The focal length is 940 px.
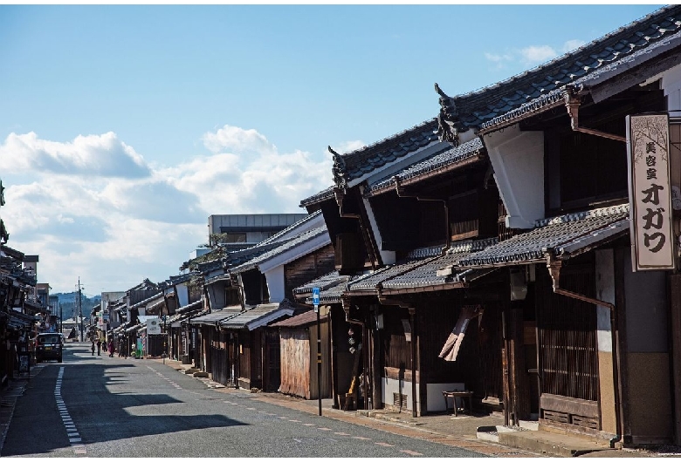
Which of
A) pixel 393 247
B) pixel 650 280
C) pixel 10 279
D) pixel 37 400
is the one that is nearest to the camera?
pixel 650 280

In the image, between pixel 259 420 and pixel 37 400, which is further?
pixel 37 400

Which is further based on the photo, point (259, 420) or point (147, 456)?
point (259, 420)

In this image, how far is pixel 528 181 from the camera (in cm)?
1998

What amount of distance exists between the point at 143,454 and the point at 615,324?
28.7ft

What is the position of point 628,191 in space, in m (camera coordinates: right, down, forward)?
(4.90, -0.68, 15.95)

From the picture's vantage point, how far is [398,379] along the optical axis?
27.2 meters

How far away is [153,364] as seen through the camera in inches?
2945

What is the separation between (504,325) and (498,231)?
269cm

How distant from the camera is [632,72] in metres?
16.0

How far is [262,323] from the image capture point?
40812 millimetres

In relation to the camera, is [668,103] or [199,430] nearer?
[668,103]

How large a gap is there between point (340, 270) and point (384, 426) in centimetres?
1043

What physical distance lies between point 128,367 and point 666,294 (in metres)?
57.5

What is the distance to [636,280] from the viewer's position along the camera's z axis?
16.1 meters

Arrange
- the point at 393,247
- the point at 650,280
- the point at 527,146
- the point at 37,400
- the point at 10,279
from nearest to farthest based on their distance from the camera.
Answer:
the point at 650,280, the point at 527,146, the point at 393,247, the point at 37,400, the point at 10,279

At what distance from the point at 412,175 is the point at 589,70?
570 centimetres

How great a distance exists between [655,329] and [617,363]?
34.0 inches

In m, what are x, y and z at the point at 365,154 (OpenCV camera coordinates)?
(0.77, -2.36, 28.94)

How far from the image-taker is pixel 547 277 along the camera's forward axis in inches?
738

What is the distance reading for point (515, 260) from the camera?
1705 cm

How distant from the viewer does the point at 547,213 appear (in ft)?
65.2

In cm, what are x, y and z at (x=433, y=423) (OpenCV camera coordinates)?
(231, 478, 2322)
